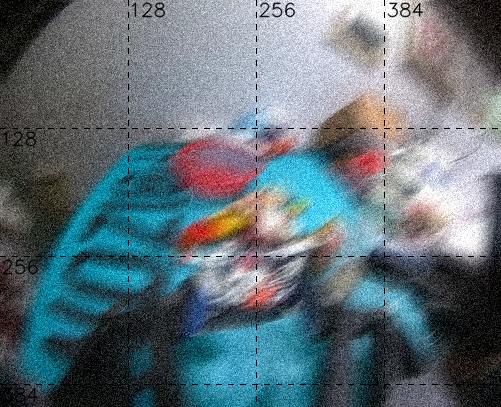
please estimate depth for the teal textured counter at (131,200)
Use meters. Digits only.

0.321

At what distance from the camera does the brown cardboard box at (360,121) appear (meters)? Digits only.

0.416

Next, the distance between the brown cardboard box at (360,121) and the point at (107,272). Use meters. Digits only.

0.630

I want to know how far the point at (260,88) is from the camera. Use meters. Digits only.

0.519

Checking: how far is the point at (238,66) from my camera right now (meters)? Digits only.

0.463

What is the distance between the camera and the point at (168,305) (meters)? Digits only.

0.072

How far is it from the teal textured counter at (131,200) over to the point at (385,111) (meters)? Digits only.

0.739

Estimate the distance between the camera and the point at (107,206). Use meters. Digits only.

0.294

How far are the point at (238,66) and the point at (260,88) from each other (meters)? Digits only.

0.103

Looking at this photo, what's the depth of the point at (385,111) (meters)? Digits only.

0.438

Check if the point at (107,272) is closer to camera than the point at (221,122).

yes

